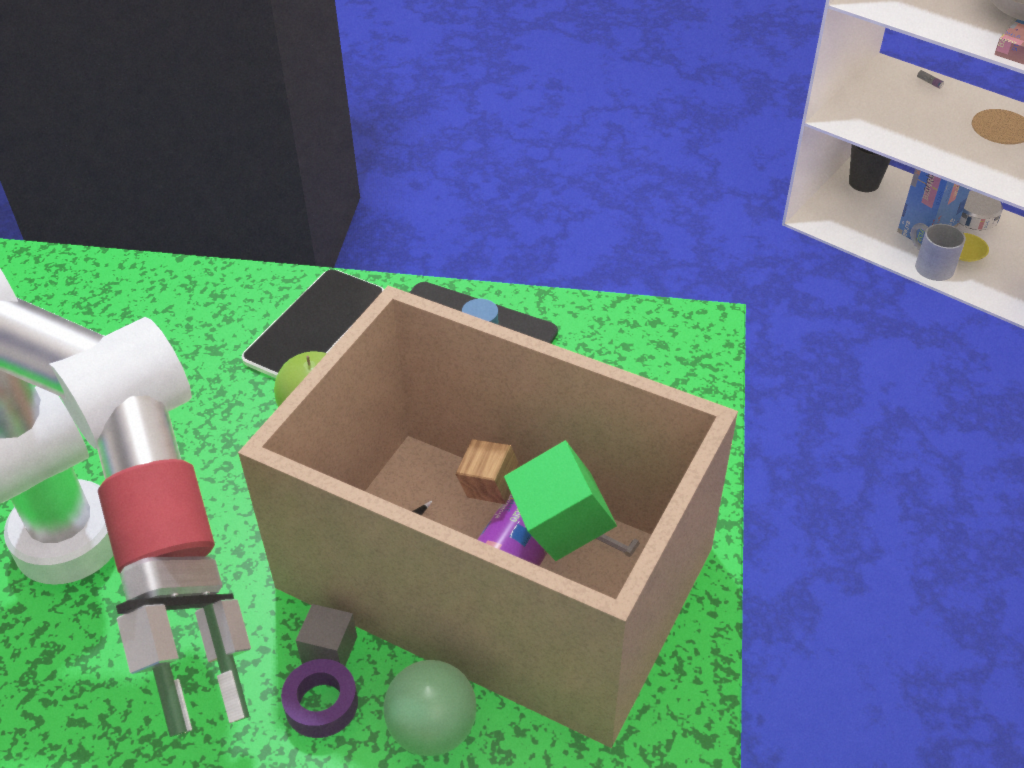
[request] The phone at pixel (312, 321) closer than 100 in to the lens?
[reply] Yes
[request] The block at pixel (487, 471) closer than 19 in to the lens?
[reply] No
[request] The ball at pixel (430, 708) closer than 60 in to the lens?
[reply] Yes
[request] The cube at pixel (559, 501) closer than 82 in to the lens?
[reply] Yes
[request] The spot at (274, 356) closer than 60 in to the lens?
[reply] Yes
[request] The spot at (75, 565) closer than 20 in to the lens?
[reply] No
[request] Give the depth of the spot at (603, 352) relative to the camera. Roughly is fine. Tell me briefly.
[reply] Somewhere near 45 in.
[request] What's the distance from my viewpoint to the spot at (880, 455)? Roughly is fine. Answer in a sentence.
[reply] That's 73 in.
